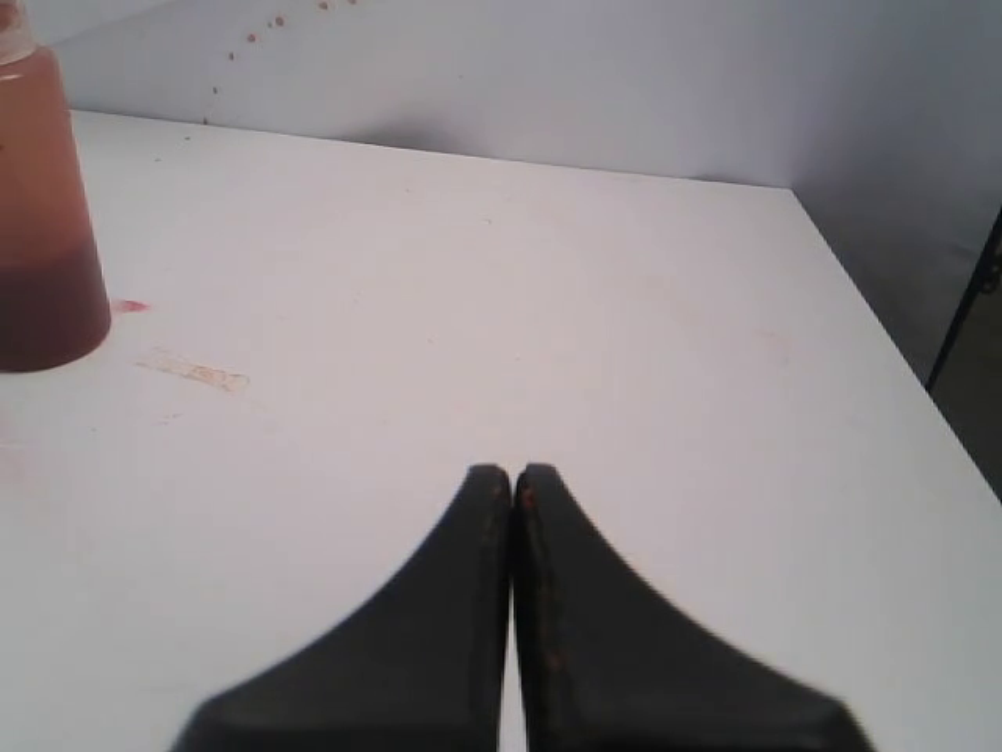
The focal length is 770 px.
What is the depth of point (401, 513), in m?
0.345
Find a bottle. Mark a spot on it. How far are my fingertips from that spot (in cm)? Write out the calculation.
Where the fingertips would meet: pixel (509, 561), depth ≈ 12.0 cm
Bottle: pixel (39, 235), depth ≈ 37.0 cm
Forward = object depth − fingertip depth = 37.0 − 12.0 = 25.0 cm
Right of the fingertips ≈ -22.0 cm
Down from the fingertips ≈ -8.5 cm
Total distance = √(forward² + right² + down²) = √(25.0² + (-22.0)² + (-8.5)²) = 34.4 cm
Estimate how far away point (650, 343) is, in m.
0.481
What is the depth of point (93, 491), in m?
0.339
